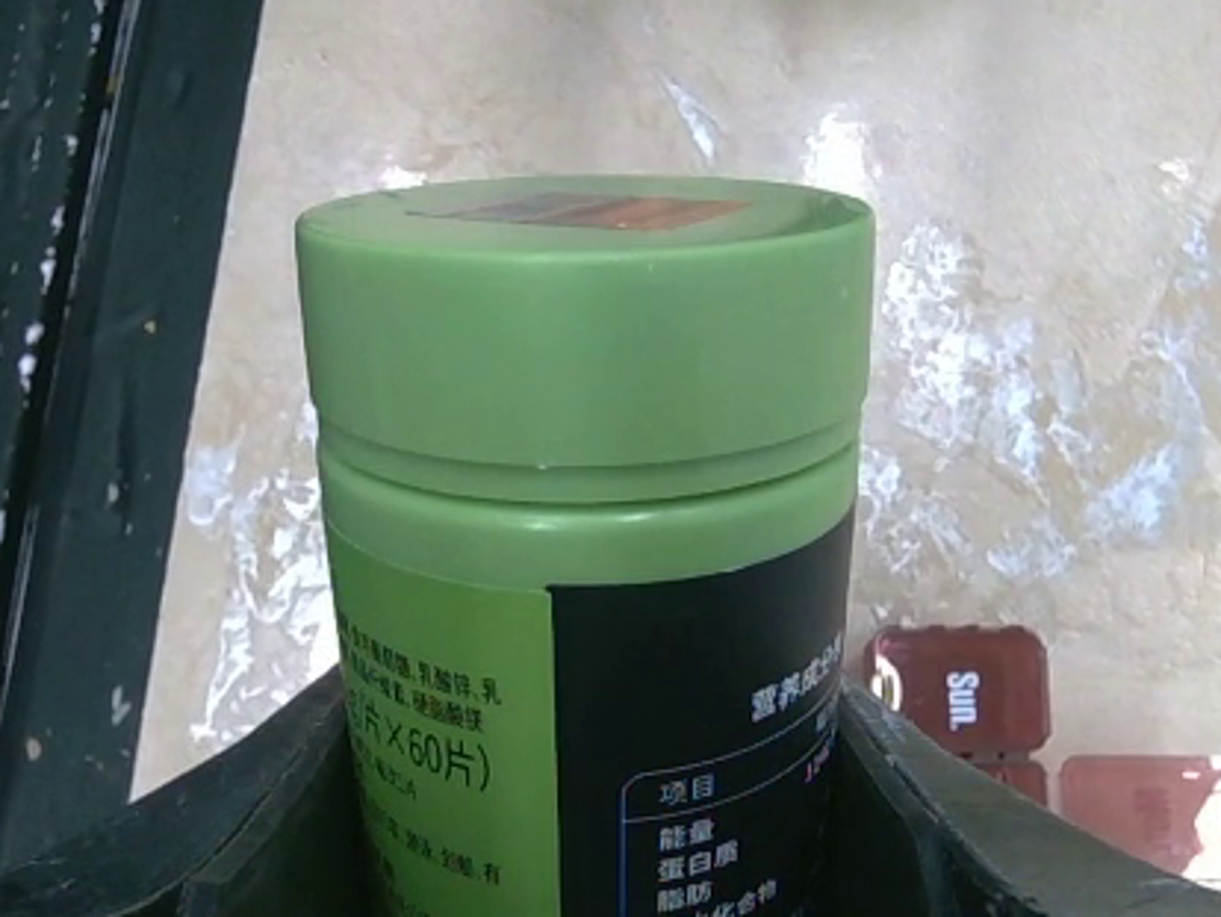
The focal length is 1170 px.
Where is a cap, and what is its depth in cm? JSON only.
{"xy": [558, 319], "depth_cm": 7.9}
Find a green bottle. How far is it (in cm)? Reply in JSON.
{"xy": [591, 384], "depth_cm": 8.1}
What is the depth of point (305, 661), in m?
0.281
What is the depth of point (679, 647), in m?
0.090
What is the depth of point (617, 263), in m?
0.078
